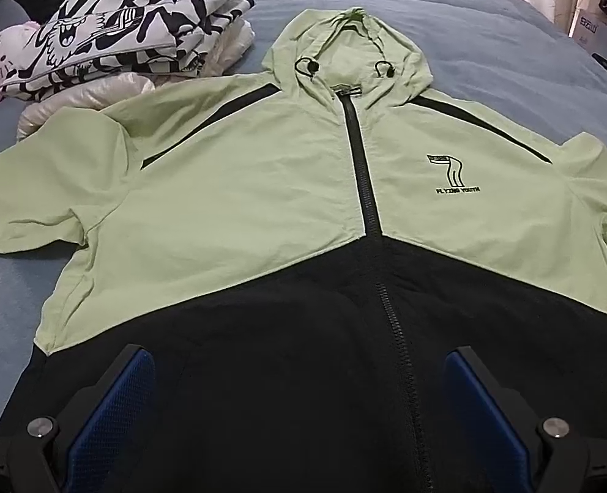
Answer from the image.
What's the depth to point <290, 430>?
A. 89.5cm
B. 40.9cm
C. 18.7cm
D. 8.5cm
C. 18.7cm
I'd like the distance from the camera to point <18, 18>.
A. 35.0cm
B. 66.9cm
B. 66.9cm
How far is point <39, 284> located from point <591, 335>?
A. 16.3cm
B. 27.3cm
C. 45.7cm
C. 45.7cm
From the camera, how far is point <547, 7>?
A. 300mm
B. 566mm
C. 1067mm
C. 1067mm
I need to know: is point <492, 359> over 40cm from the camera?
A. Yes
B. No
B. No
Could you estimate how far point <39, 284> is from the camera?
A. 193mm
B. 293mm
B. 293mm
